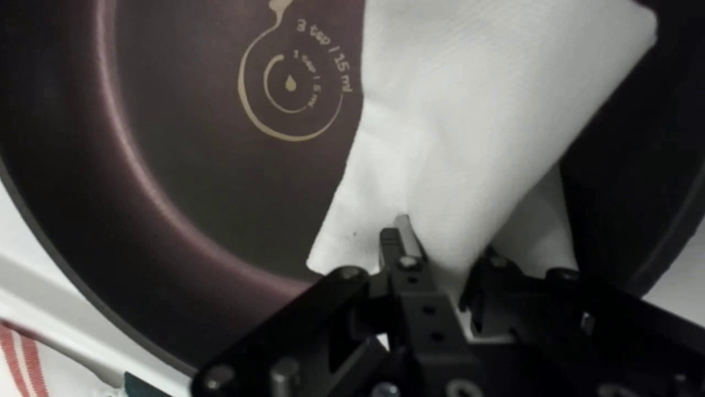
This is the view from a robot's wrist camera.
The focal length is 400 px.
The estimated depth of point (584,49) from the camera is 11.0 cm.
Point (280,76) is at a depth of 21.0 cm.
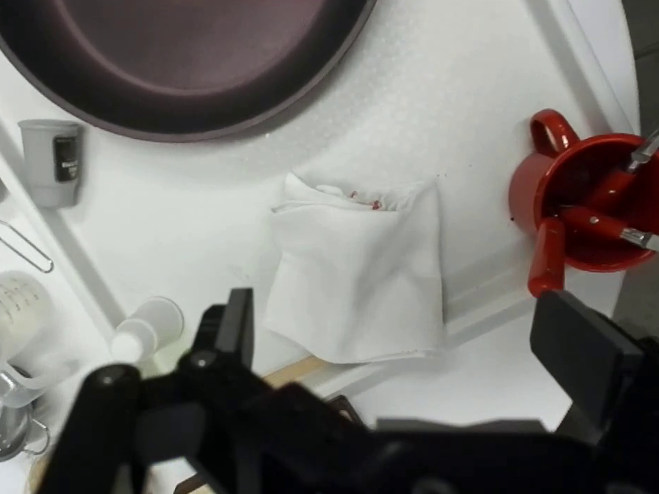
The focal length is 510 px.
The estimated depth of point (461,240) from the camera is 43.8 cm.
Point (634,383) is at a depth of 11.1 cm.
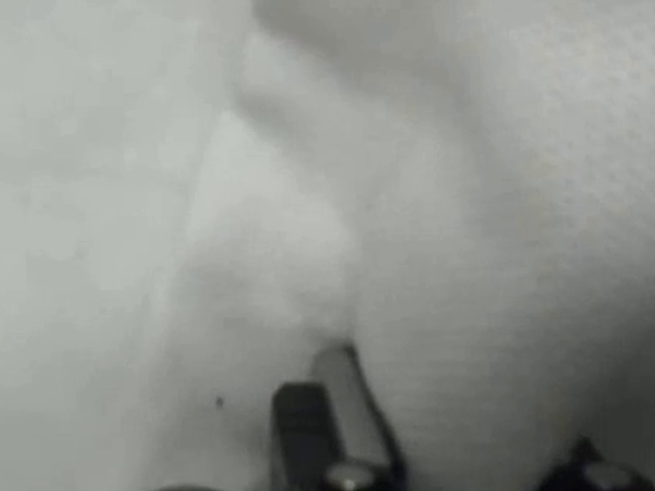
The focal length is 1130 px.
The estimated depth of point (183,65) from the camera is 18.7 cm.
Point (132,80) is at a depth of 18.7 cm.
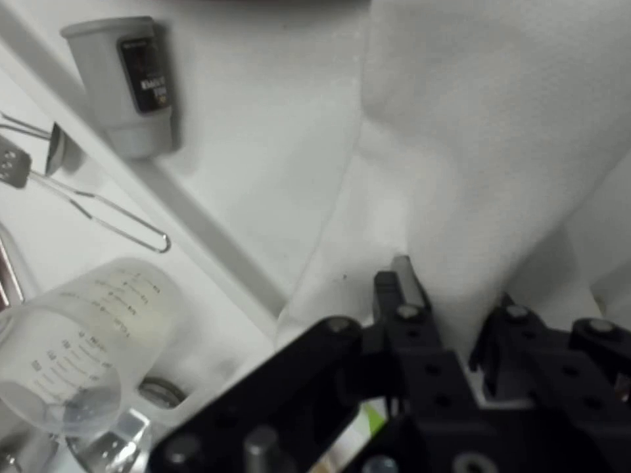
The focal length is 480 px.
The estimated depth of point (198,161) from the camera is 29.6 cm.
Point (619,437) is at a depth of 7.4 cm.
